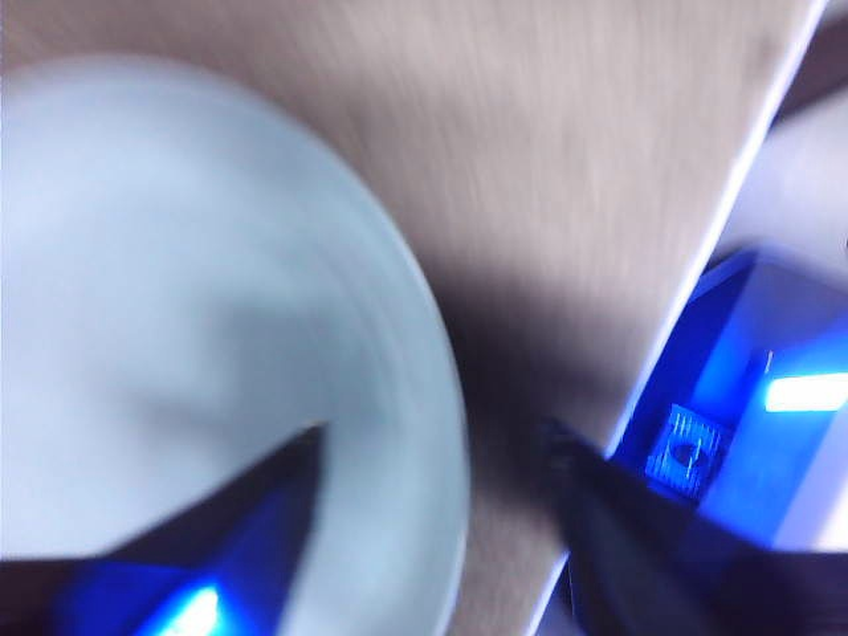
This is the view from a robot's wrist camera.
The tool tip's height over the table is 1.4 inches.
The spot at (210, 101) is 0.7 inches above the table.
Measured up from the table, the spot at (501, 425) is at 0.0 inches.
